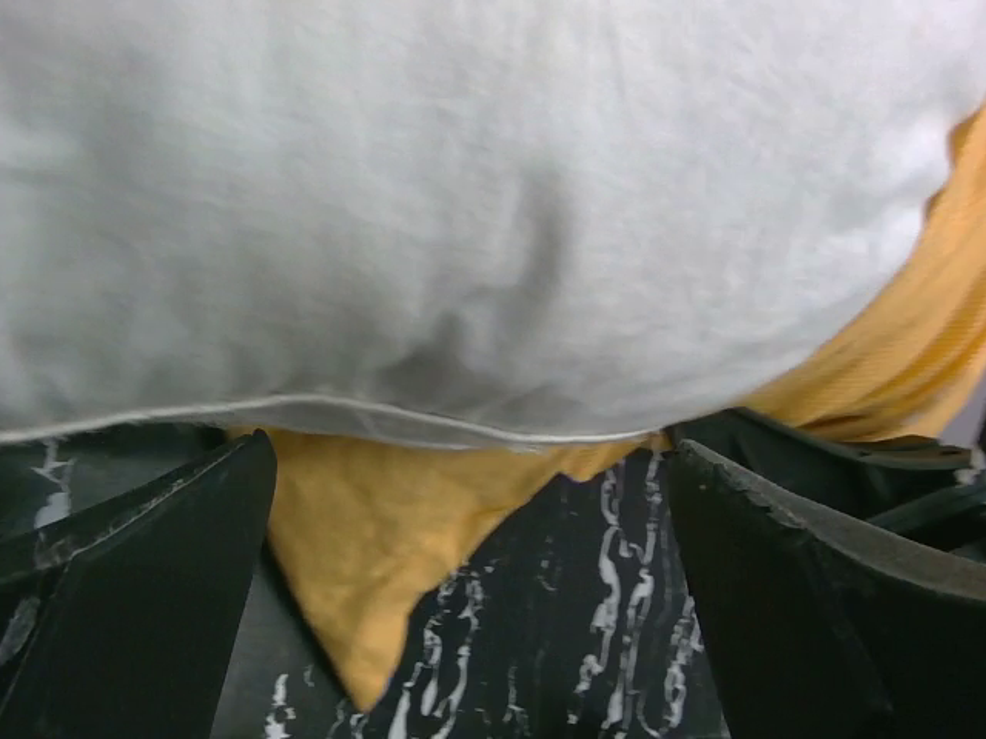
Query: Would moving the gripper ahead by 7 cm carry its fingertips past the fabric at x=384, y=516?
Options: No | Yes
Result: Yes
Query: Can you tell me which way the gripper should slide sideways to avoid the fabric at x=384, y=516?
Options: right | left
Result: right
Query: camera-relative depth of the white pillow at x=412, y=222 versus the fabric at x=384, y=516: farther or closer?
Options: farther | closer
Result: closer
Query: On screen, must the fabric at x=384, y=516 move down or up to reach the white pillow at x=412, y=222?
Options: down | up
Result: up
